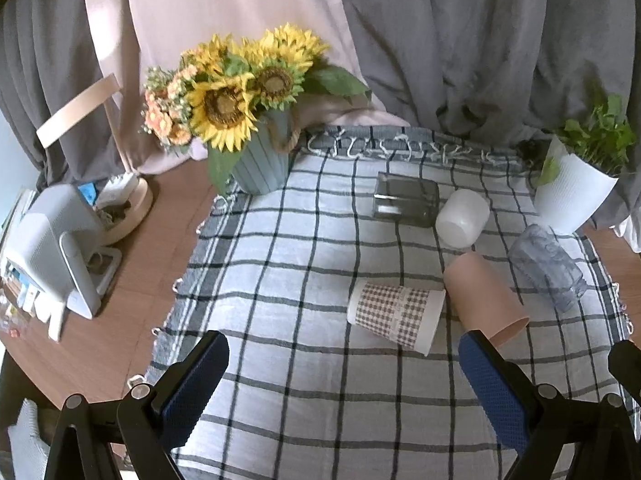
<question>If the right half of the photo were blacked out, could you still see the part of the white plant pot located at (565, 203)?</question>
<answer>no</answer>
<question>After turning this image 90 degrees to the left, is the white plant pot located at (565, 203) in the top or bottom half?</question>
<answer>top</answer>
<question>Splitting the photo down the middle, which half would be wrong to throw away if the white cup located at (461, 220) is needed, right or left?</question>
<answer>right</answer>
